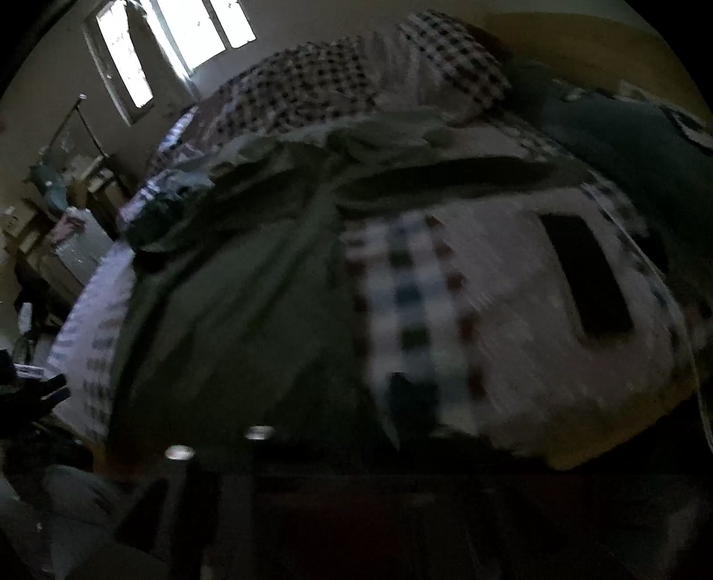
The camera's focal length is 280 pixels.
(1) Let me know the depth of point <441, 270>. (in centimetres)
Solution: Depth: 25.8 cm.
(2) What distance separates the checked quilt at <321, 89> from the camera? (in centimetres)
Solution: It's about 67.9 cm away.
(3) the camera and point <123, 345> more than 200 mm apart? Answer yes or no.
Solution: Yes
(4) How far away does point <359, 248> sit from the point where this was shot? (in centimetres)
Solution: Around 31.3 cm.
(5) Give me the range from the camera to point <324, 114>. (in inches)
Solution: 25.7 in from the camera.
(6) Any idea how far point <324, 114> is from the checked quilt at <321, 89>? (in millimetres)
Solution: I'd say 151 mm.
